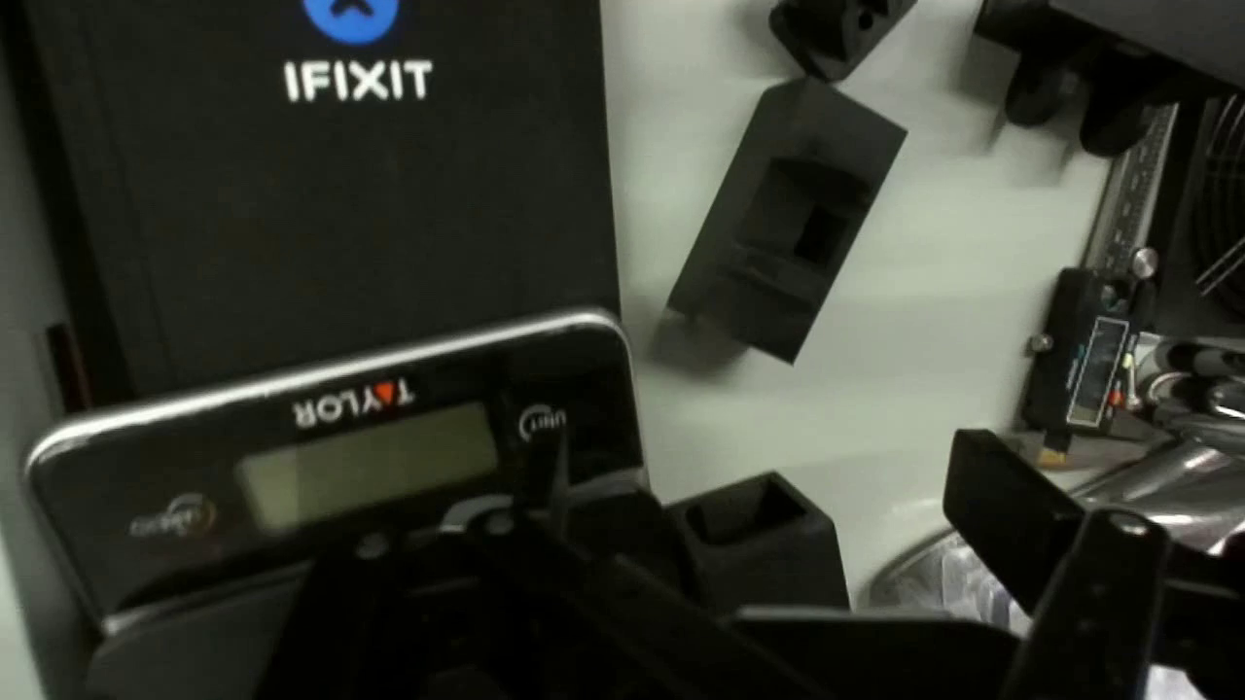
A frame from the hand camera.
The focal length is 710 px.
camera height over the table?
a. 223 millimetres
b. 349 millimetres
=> a.
